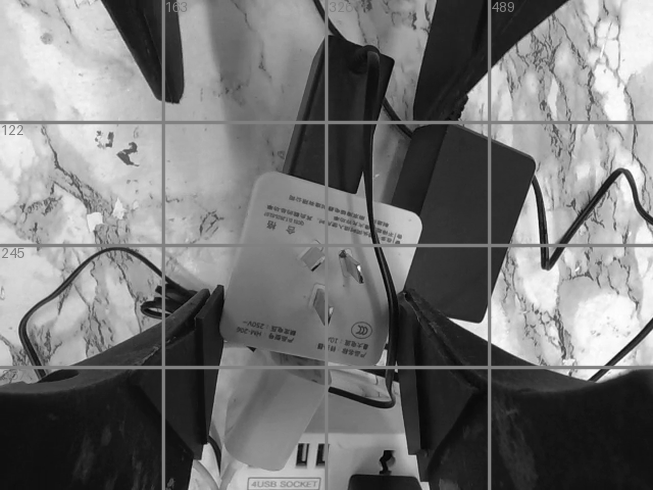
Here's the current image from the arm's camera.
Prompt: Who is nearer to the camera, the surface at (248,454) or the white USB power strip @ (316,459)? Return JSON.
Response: {"result": "surface at (248,454)"}

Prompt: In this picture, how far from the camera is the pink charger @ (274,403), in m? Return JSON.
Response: {"result_m": 0.148}

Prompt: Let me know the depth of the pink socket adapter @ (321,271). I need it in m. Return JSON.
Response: {"result_m": 0.136}

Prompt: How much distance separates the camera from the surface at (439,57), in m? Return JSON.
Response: {"result_m": 0.127}

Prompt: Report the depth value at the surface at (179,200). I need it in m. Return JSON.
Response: {"result_m": 0.184}

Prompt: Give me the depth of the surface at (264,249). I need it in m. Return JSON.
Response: {"result_m": 0.131}

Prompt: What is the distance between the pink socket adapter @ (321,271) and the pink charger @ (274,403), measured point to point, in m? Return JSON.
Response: {"result_m": 0.054}

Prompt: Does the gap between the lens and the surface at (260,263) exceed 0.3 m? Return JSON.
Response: {"result": false}

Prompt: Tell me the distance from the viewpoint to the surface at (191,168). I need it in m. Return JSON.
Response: {"result_m": 0.182}

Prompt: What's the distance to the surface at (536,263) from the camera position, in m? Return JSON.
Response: {"result_m": 0.216}

